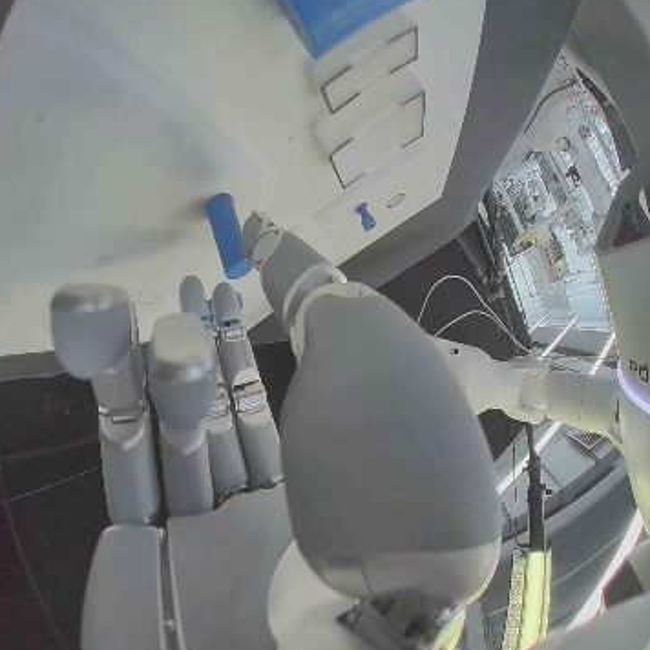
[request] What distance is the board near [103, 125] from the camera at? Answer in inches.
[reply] 2.4
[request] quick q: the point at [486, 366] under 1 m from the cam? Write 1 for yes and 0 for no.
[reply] 1
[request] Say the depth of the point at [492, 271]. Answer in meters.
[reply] 0.688
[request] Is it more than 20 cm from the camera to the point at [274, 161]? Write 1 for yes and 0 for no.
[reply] 0
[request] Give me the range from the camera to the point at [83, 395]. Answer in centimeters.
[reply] 49.5
